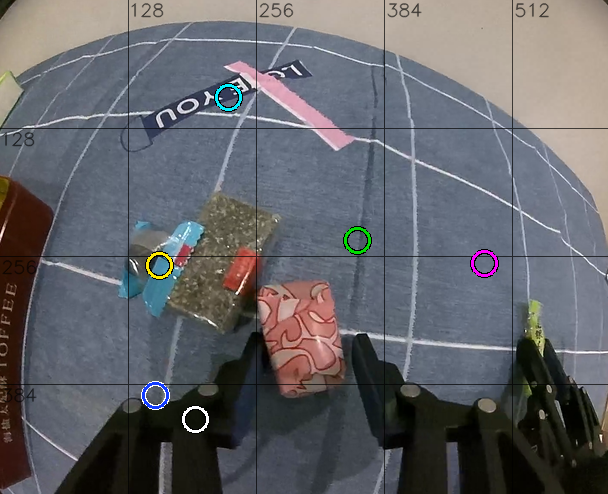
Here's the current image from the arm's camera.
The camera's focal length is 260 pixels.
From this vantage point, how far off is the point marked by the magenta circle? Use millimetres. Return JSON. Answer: {"value_mm": 159}
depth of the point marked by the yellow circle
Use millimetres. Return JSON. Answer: {"value_mm": 100}
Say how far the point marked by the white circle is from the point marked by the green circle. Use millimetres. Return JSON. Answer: {"value_mm": 120}
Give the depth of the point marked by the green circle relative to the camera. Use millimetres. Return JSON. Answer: {"value_mm": 147}
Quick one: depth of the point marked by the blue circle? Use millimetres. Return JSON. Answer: {"value_mm": 105}
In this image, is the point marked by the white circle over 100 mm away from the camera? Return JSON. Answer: {"value": false}
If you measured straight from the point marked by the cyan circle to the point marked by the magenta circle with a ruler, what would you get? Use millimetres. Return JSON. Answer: {"value_mm": 224}
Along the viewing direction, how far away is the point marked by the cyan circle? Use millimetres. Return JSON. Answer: {"value_mm": 171}
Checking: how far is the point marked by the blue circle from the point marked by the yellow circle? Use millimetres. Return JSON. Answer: {"value_mm": 71}
